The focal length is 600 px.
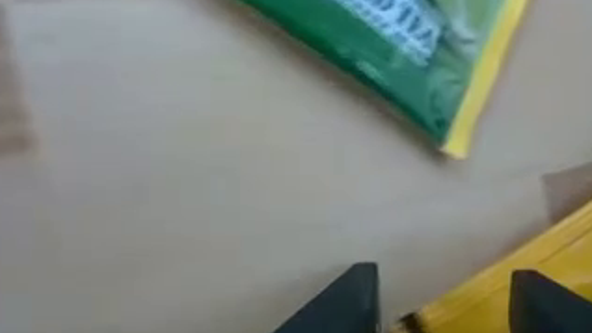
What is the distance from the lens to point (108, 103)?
0.318ft

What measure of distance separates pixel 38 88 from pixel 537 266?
0.304 feet

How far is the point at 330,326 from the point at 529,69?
0.08 metres

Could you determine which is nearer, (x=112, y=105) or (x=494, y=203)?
(x=112, y=105)

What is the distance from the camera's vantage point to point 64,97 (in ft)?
0.31

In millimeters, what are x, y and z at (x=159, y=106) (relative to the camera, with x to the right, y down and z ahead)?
(-21, -9, 99)

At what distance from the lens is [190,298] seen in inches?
3.78

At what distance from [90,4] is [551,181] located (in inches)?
3.71

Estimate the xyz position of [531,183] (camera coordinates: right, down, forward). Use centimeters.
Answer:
(5.0, 0.4, 12.2)

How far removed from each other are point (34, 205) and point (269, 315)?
38mm

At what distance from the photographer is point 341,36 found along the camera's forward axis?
0.360 feet

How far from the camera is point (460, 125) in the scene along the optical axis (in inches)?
4.56

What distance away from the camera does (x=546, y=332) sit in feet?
0.27

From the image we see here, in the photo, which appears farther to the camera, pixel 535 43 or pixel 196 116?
pixel 535 43

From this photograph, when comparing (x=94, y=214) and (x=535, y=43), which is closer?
(x=94, y=214)

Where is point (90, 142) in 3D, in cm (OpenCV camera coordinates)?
(-3.0, -0.3, 9.5)

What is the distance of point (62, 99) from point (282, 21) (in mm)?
37

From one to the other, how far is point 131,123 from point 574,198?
9.2 centimetres

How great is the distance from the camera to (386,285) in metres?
0.11

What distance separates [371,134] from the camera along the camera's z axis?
0.364 ft

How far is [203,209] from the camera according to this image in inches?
3.89
